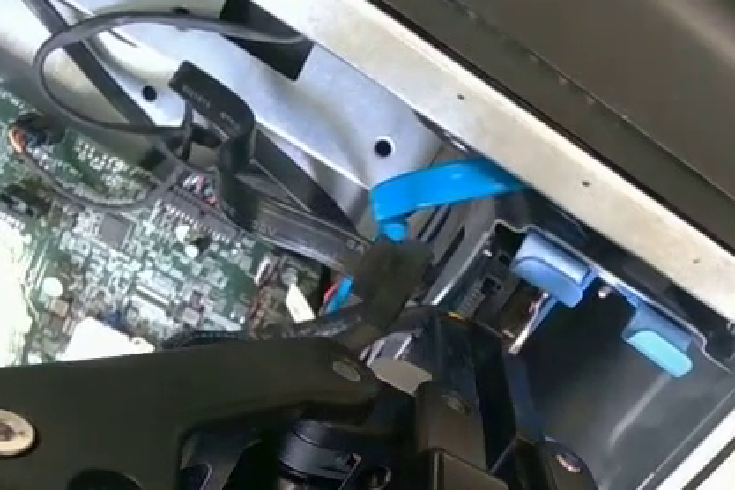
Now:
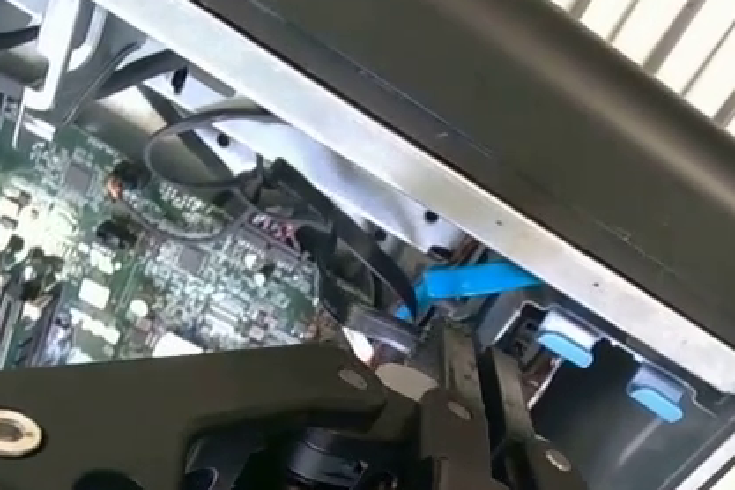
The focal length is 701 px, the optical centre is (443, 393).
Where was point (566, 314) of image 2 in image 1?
[548, 240]
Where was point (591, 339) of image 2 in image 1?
[580, 274]
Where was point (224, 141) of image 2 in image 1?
[151, 95]
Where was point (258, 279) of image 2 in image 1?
[190, 253]
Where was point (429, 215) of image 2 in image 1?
[380, 147]
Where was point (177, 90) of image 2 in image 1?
out of view
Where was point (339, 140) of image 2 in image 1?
out of view
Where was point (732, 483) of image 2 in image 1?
[723, 484]
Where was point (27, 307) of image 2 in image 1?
out of view
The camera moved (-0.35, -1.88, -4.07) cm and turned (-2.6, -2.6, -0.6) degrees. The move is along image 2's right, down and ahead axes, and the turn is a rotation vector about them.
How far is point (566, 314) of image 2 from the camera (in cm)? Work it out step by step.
Same point in image 1: (548, 240)
Lens distortion: small
Corrected for the turn = (548, 240) rotated by (2.6, 2.6, 0.6) degrees = (584, 206)
Disparity in y = 206 - 314 = -108 px
Pixels from centre = 206 - 393 = -187 px
Depth = (focal length * move down - pixels from centre * move ahead) / disparity = (701 * (-1.88) - (-187) * (-4.07)) / (-108) = (-1317.88 - 761.09) / (-108) = -2078.97 / (-108) = 19.2 cm
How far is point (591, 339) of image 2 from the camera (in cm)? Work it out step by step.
Same point in image 1: (580, 274)
Lens distortion: small
Corrected for the turn = (580, 274) rotated by (2.6, 2.6, 0.6) degrees = (616, 241)
Disparity in y = 241 - 339 = -98 px
Pixels from centre = 241 - 393 = -152 px
Depth = (focal length * move down - pixels from centre * move ahead) / disparity = (701 * (-1.88) - (-152) * (-4.07)) / (-98) = (-1317.88 - 618.64) / (-98) = -1936.52 / (-98) = 19.8 cm
